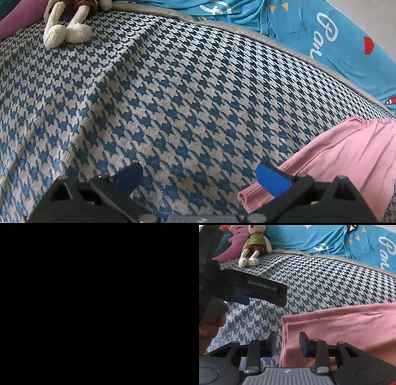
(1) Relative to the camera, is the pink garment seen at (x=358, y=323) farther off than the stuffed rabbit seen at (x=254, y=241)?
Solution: No
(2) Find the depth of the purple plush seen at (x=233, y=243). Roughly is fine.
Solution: 564 mm
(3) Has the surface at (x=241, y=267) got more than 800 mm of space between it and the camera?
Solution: No
